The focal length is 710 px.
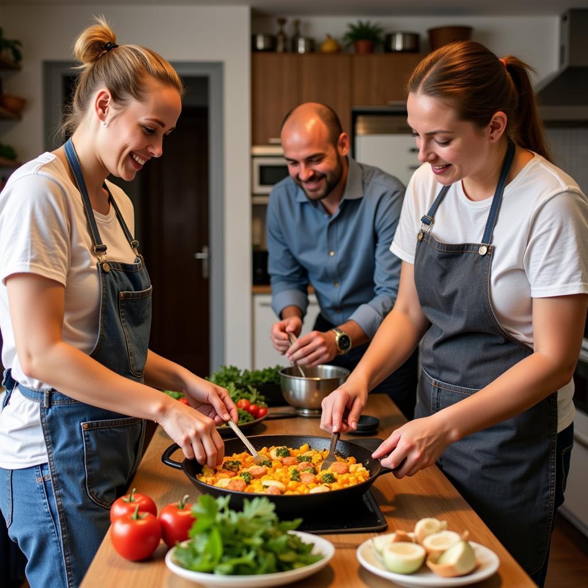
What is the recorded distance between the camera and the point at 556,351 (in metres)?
1.40

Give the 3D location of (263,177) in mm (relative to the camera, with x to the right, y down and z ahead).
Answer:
(-223, -842, 5156)

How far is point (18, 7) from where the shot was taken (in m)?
4.96

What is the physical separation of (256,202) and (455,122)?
3830 mm

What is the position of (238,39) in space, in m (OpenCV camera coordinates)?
(-0.40, -1.80, 5.05)

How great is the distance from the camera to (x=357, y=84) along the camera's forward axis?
203 inches

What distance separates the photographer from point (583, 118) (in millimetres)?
4020

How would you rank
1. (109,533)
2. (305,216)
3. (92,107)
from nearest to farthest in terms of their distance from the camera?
(109,533) → (92,107) → (305,216)

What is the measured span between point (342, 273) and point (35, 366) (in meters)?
1.61

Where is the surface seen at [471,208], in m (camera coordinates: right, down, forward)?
(0.40, -0.19, 1.61)

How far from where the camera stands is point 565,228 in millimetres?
1435

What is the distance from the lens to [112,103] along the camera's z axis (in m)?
1.44

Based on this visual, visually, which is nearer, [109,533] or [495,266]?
[109,533]

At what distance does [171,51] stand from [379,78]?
4.93 ft

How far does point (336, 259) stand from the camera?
2676mm

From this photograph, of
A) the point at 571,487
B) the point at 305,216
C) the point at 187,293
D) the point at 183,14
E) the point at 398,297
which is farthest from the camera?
the point at 187,293

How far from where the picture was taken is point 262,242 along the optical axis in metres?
5.66

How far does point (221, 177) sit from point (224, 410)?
149 inches

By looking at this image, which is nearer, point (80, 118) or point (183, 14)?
point (80, 118)

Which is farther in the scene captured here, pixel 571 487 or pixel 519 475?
pixel 571 487

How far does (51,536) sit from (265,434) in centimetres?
50

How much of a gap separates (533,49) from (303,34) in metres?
1.74

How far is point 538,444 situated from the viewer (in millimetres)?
1538
